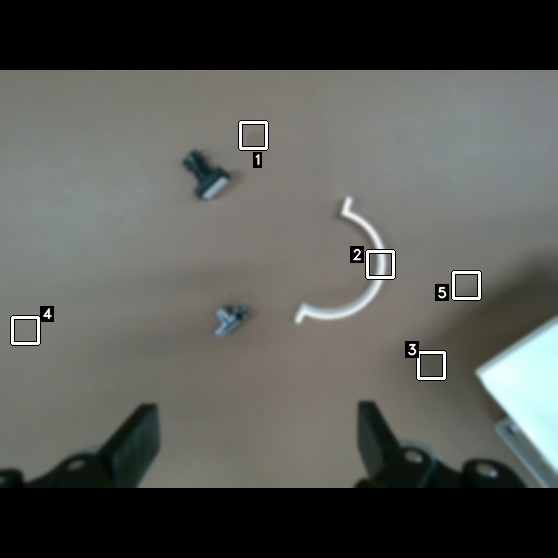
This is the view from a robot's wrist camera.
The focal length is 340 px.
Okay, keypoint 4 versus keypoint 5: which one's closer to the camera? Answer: keypoint 5
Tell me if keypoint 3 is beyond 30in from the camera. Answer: No
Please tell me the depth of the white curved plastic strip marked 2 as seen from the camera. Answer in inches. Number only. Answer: 19
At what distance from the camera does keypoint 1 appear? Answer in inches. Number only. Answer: 18
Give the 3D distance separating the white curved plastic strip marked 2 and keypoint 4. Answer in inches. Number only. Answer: 23
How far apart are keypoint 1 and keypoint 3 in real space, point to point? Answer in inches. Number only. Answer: 17
